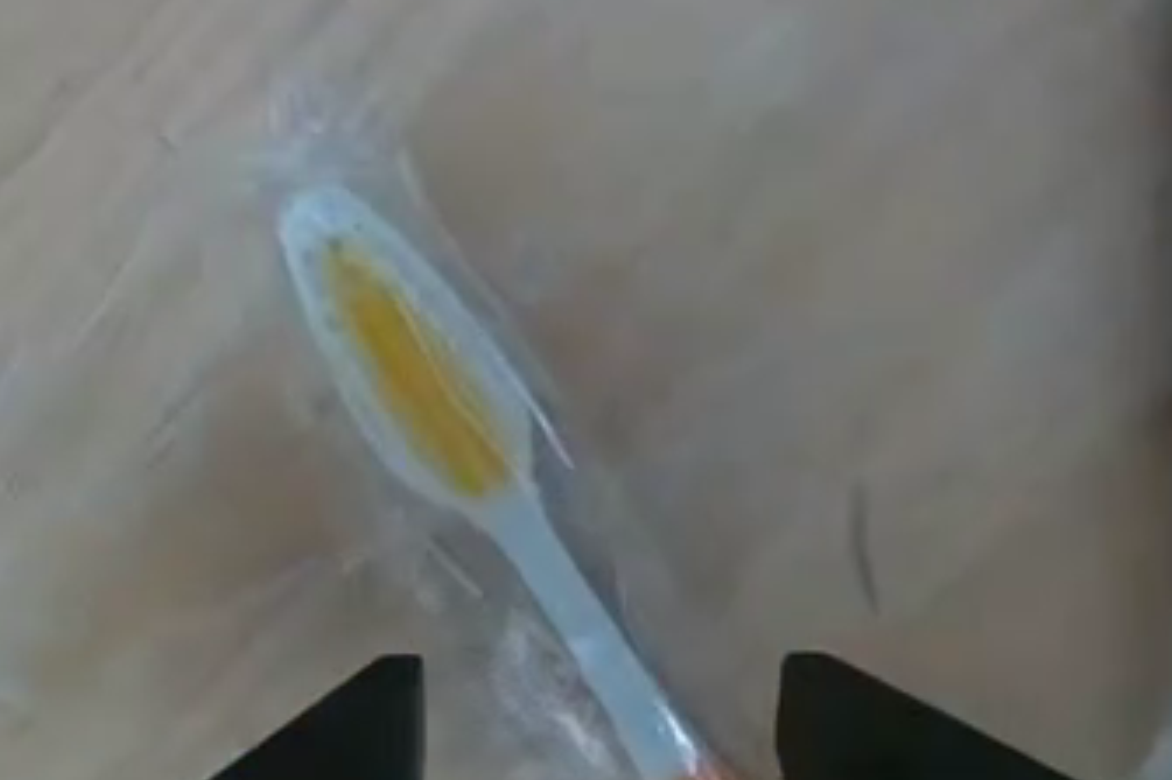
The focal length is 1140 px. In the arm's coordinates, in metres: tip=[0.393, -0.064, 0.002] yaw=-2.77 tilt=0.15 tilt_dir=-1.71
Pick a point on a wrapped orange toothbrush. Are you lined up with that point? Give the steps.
Wrapped orange toothbrush: at (572, 613)
Going straight down, the gripper lands at: (595, 687)
Offset right in the image ≈ -0.002 m
Offset up in the image ≈ 0.007 m
Image right, in the arm's axes = (cos(yaw), sin(yaw)) = (cos(-2.77), sin(-2.77)) = (-0.932, -0.363)
Image up, in the arm's axes = (-sin(yaw), cos(yaw)) = (0.363, -0.932)
Move = offset right × image right + offset up × image up = -0.002 × (-0.932, -0.363) + 0.007 × (0.363, -0.932) = (0.004, -0.006) m
New position = tip + move = (0.393, -0.064) + (0.004, -0.006) = (0.397, -0.070) m
Length of the move = √(0.004² + (-0.006)²) = 0.007 m
Lined up (within 0.02 m)? 0.007 < 0.02, so yes
